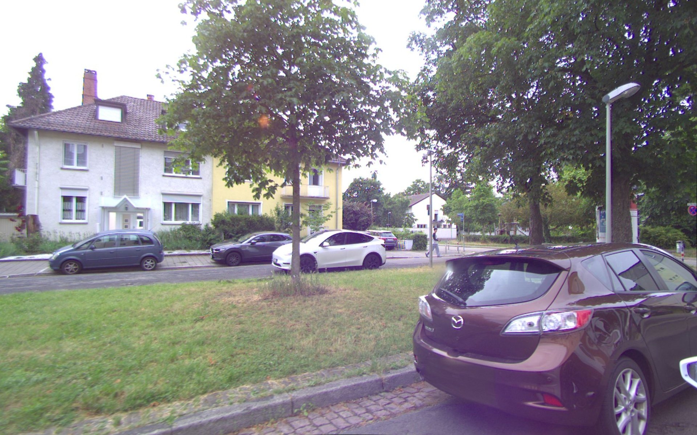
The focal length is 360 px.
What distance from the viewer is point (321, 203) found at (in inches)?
1107

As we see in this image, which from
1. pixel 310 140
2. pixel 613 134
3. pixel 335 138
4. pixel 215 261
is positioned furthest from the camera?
pixel 215 261

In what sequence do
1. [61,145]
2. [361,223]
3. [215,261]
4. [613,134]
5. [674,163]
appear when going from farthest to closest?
[361,223] > [61,145] > [215,261] > [674,163] > [613,134]

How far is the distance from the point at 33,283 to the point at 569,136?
52.5 ft

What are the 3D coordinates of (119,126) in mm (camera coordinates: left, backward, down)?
(14227, -21999, -5542)

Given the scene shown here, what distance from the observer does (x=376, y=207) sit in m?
58.0

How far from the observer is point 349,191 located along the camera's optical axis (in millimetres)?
57639

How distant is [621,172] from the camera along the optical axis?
11.2 meters

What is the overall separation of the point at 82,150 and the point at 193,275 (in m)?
14.3

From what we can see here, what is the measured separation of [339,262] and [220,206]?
540 inches

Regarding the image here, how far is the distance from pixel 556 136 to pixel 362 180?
47.7 metres

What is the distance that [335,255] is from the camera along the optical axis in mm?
13606

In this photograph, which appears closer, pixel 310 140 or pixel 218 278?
pixel 310 140

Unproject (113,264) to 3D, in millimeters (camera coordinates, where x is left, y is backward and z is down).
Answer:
(9767, -14699, 1768)

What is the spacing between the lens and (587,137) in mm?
9920

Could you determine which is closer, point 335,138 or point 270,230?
point 335,138

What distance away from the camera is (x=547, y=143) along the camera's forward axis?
9927 mm

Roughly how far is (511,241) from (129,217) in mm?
36305

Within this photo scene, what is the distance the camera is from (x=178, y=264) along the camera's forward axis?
53.5 ft

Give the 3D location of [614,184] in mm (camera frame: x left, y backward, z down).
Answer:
(-8641, -11740, -1129)

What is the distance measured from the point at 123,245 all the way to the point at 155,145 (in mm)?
9933

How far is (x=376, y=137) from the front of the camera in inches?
286

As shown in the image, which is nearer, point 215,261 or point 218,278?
point 218,278
